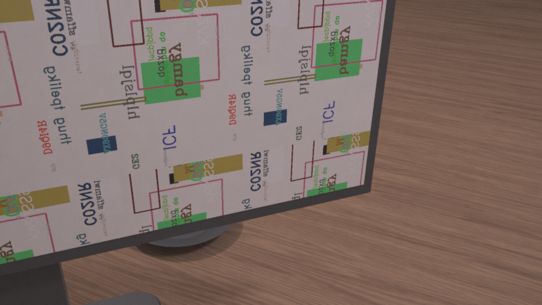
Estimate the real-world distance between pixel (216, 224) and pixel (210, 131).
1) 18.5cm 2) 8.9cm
2) 8.9cm

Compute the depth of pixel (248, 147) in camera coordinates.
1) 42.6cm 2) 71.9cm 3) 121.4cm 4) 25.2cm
1) 42.6cm

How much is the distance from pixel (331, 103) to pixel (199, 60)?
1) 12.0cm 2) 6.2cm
1) 12.0cm

